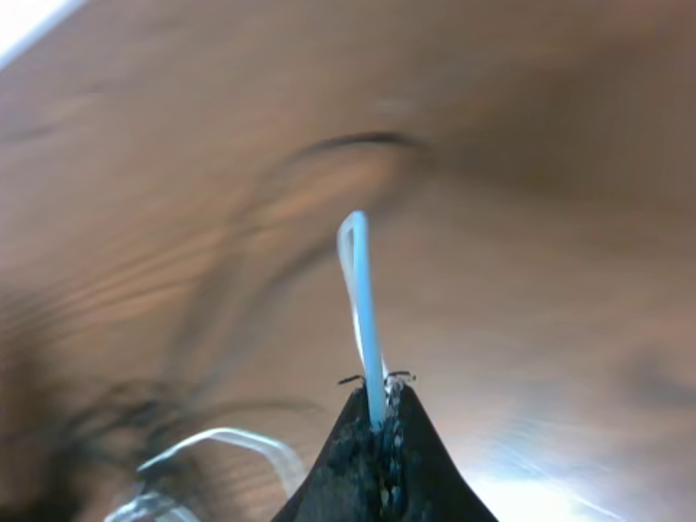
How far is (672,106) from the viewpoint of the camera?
0.909 ft

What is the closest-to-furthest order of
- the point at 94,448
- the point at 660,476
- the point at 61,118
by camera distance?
the point at 660,476 → the point at 94,448 → the point at 61,118

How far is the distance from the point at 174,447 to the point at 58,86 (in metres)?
0.384

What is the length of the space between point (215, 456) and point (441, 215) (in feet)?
0.812

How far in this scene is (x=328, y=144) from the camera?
36.6cm

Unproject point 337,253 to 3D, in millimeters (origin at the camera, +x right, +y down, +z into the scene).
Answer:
(-7, -6, 349)

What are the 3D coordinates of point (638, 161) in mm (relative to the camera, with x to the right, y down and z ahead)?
(180, -62, 280)

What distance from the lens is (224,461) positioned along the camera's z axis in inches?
14.12

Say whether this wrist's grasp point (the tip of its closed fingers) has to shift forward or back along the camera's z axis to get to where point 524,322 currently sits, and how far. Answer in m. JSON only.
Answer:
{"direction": "forward", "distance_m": 0.198}

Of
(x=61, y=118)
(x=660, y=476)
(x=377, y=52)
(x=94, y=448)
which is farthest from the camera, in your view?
(x=61, y=118)

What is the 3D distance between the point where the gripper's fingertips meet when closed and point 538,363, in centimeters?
22.4

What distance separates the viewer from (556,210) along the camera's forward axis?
0.295m

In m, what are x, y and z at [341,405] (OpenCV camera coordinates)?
(-0.004, 0.101, 0.330)

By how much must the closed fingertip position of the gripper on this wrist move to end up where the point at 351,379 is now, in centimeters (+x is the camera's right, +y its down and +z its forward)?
(-0.2, 4.8, 23.6)

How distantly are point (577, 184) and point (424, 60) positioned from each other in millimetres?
146

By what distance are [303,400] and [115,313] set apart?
0.197m

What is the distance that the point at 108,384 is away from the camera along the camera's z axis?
412mm

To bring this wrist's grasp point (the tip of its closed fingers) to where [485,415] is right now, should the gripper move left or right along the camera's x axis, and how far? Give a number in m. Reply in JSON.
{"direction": "right", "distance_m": 0.082}

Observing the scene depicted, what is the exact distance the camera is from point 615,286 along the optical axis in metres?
0.276

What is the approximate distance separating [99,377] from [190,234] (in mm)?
149

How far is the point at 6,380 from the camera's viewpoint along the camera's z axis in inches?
18.09

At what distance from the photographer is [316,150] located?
0.369 metres

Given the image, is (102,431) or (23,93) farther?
(23,93)

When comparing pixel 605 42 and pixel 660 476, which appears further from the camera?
pixel 605 42

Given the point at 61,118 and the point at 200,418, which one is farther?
the point at 61,118

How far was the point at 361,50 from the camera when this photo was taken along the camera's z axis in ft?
1.206

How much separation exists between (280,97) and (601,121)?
0.243 meters
